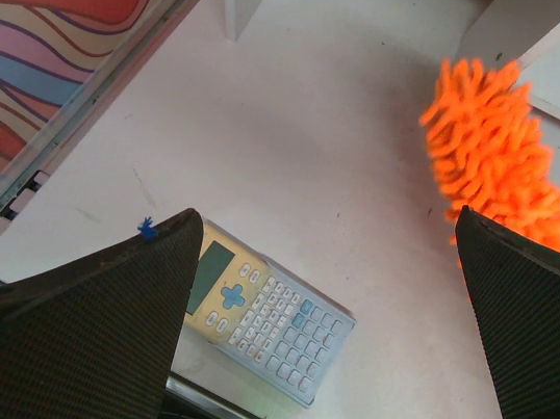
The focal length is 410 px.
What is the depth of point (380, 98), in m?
0.453
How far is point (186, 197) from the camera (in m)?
0.374
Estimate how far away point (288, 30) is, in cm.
45.4
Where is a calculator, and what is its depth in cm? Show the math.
Pixel: (269, 320)
Opposite edges: (228, 356), (285, 269)
Span in pixels = sqrt((285 - 228)^2 + (356 - 269)^2) = 104 px
Real span: about 8.3 cm
Depth = focal length * real span / span in pixels = 410 * 8.3 / 104 = 32.7 cm
